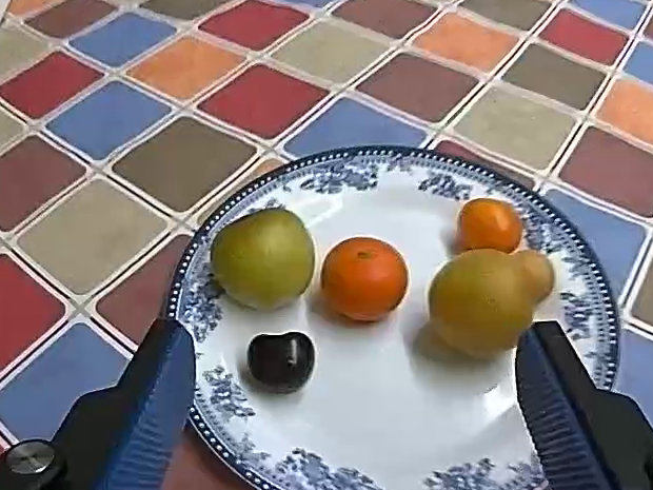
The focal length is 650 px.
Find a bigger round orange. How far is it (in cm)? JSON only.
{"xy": [364, 277], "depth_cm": 29.2}
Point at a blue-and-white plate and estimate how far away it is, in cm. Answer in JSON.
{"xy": [400, 434], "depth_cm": 26.1}
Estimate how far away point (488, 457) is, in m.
0.25
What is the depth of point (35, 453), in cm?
7.6
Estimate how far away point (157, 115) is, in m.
0.42
